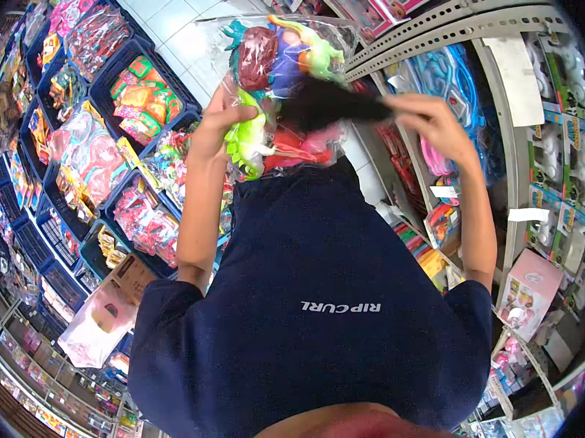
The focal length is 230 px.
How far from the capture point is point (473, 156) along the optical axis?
22.7cm

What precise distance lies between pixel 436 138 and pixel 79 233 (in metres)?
2.14

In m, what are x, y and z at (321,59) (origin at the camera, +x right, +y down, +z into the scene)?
(0.033, -0.174, 0.199)

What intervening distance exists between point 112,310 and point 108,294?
0.315 feet

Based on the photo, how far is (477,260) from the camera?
27.1cm

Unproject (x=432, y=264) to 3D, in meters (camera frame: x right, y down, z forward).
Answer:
(0.709, 0.228, 0.965)

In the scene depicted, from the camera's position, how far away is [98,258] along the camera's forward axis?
1208 mm

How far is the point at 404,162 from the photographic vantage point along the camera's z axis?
1.03 meters

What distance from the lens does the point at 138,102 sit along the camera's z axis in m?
0.81

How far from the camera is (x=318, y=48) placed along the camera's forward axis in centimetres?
19.2

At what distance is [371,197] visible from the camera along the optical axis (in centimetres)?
157.7

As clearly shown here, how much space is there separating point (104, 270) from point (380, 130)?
209.9 centimetres

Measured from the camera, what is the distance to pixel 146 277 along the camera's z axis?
3.451 feet

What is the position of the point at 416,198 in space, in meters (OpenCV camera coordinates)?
(0.725, -0.121, 1.175)

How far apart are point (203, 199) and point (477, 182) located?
1.289 ft

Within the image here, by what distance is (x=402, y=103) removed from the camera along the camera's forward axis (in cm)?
23.6
